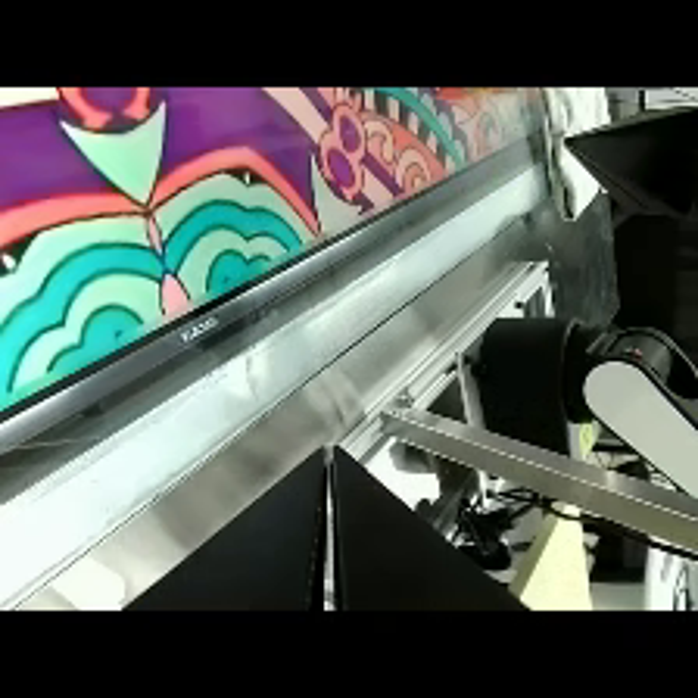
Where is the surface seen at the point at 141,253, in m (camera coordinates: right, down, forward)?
(-0.086, -0.050, 0.348)

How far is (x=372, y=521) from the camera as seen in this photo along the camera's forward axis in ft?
0.453

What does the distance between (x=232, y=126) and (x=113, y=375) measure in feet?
0.494

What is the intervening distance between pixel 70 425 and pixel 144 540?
0.072 metres

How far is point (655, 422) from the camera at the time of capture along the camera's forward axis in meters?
0.562

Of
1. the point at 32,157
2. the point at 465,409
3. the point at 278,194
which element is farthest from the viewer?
the point at 465,409

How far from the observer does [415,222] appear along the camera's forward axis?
0.576 metres

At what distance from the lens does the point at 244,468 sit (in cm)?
41.3

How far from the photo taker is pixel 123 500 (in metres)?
0.344

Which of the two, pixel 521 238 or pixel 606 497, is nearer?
pixel 606 497

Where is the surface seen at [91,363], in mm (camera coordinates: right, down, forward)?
(-102, 1, 328)

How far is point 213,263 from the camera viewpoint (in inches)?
15.30

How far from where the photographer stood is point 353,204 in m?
0.499

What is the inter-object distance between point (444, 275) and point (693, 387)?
21.0 cm

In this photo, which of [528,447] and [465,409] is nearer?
[528,447]

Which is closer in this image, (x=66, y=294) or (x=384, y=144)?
(x=66, y=294)

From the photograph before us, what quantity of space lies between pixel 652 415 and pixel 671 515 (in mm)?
222

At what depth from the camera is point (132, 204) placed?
343 mm

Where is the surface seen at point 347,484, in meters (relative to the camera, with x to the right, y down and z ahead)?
(0.004, 0.025, 0.153)

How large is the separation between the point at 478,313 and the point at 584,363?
4.37 inches

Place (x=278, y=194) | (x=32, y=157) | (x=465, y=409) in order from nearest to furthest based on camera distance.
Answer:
(x=32, y=157)
(x=278, y=194)
(x=465, y=409)

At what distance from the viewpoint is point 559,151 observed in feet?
2.670

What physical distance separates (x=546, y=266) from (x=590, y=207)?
9.02 inches
